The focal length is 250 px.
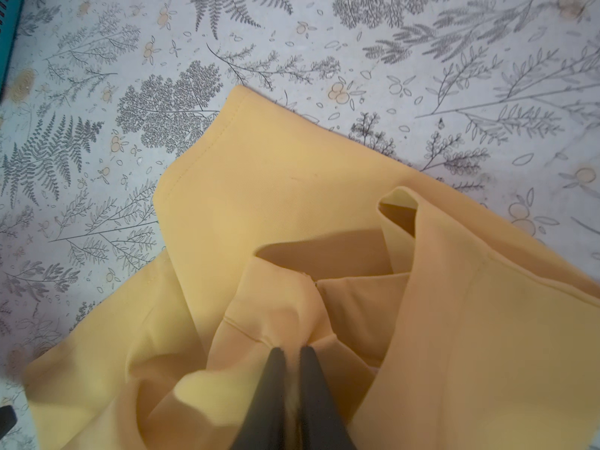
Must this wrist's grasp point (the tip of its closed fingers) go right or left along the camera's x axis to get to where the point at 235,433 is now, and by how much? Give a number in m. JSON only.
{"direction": "left", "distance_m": 0.026}

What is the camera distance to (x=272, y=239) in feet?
0.584

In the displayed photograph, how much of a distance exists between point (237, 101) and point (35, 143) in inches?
10.26

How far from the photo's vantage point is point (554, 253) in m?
0.137

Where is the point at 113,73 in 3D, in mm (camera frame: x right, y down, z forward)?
(-200, -152, 260)

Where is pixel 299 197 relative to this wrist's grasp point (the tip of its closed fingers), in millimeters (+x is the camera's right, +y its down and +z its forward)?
(3, -67, 87)

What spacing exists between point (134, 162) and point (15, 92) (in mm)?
236

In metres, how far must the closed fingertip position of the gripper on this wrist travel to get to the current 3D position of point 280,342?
0.015

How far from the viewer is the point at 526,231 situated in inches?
5.85

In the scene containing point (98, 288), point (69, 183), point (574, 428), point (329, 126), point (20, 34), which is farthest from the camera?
point (20, 34)

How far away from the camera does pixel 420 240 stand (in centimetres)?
12.5

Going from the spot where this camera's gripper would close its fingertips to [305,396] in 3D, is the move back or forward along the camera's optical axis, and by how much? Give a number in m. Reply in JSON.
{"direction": "back", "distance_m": 0.024}

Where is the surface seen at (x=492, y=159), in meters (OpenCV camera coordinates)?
(0.118, -0.038, 0.158)

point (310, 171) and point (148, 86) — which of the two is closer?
point (310, 171)

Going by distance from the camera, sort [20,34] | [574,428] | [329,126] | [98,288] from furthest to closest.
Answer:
[20,34] > [98,288] > [329,126] > [574,428]

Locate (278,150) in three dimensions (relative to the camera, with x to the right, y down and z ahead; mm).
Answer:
(-17, -53, 192)

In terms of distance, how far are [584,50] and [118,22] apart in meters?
0.407

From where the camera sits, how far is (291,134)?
7.56 inches

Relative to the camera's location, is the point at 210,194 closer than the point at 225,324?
No

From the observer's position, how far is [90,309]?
0.223 meters

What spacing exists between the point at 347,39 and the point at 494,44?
97mm

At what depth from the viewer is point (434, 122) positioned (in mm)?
170

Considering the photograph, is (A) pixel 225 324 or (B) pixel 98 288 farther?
(B) pixel 98 288

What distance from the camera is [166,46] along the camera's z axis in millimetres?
245

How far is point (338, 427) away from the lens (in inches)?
2.42

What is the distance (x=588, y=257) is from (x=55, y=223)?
41.9 cm

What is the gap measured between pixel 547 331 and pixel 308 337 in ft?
0.371
